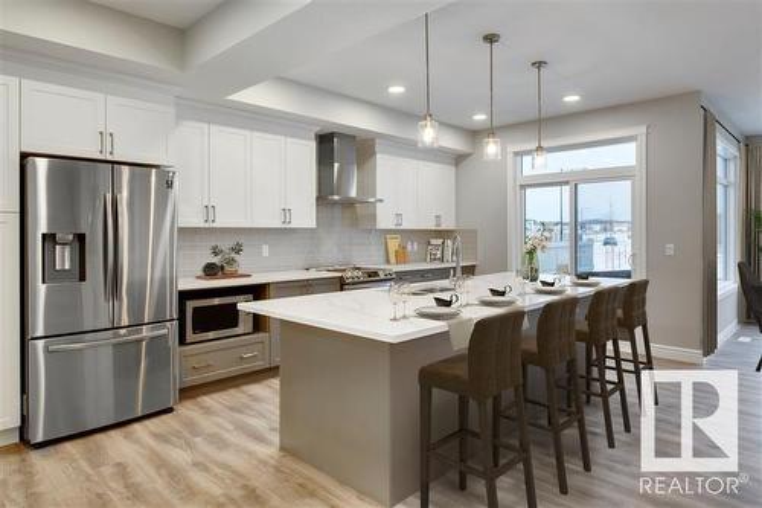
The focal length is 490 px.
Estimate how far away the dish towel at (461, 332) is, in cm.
231.8
